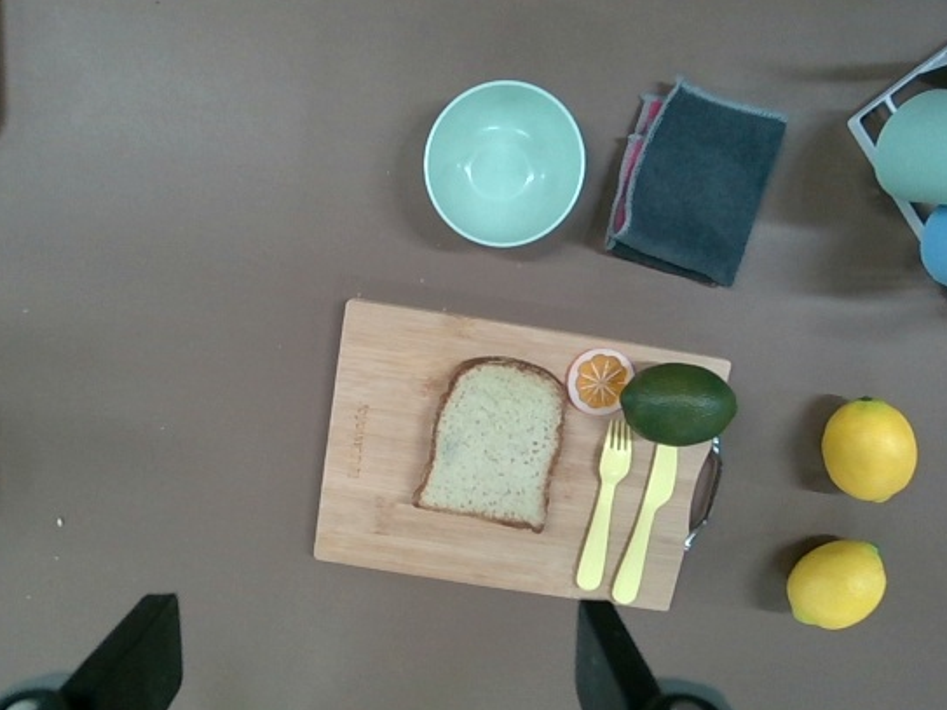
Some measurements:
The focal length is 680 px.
**Question:** Toward which side of the frame must the yellow fork at (618, 443) be moved to get to the wooden cutting board at (400, 353)? Say left or right.
**Answer:** left

**Question:** Estimate from the photo: is the orange slice at (602, 374) within 68 cm of the gripper's fingertips in a straight line?
**Answer:** yes

**Question:** Judging by the photo, are the gripper fingertips left of the green avocado at (679, 405) or right of it?
**Answer:** left

**Question:** Is 60 cm forward too short, in the sense that the gripper's fingertips would stop short of the wooden cutting board at (400, 353)?
**Answer:** no

